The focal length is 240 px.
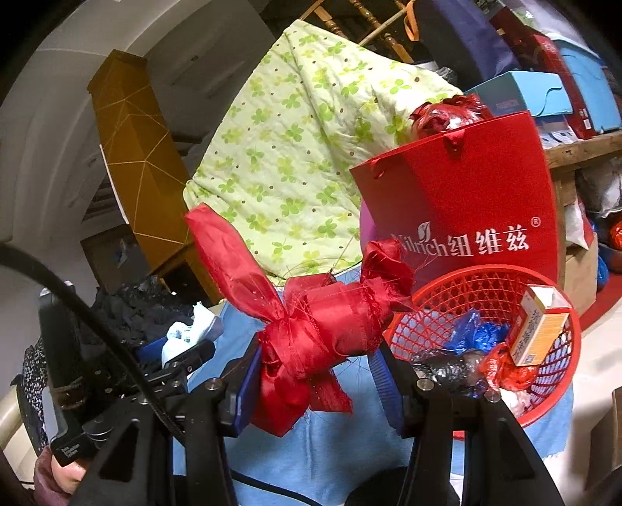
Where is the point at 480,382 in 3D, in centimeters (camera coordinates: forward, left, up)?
(20.2, -18.7, -12.2)

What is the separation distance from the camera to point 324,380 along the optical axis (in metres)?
0.12

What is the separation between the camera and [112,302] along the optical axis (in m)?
0.77

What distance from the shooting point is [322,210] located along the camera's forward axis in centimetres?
115.0

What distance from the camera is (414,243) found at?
37.6 centimetres

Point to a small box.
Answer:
(540, 327)

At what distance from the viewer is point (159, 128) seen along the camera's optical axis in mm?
1161

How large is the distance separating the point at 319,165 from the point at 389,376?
3.802 feet

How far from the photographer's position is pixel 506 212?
0.726 ft

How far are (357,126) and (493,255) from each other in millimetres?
679

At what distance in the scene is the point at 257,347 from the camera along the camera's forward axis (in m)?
0.10

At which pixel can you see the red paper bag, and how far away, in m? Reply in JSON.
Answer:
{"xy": [466, 194], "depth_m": 0.246}

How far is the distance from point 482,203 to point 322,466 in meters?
0.42

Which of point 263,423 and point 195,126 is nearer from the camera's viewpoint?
point 263,423

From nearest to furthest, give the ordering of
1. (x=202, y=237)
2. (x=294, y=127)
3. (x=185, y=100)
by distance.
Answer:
1. (x=202, y=237)
2. (x=294, y=127)
3. (x=185, y=100)

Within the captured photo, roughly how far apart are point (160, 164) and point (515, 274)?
166.6 centimetres

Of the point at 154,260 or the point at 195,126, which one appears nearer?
the point at 154,260

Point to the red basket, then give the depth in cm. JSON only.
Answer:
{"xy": [482, 334], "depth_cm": 26.4}

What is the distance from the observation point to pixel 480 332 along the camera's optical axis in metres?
0.27

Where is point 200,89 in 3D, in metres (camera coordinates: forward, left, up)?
(2.389, 1.670, 2.684)
